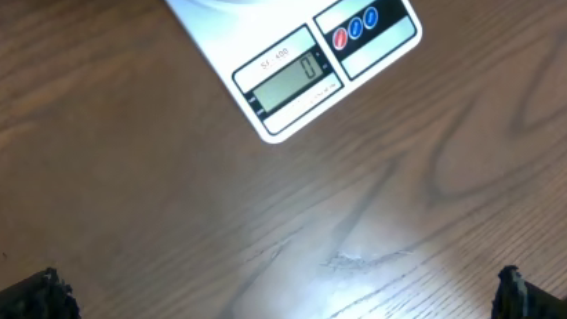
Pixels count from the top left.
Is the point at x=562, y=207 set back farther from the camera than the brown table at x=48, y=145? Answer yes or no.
yes

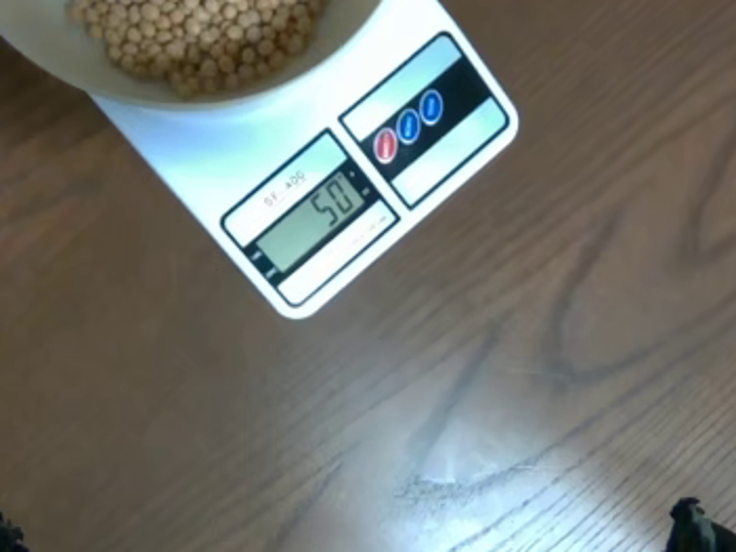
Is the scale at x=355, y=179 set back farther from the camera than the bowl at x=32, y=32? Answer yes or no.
yes

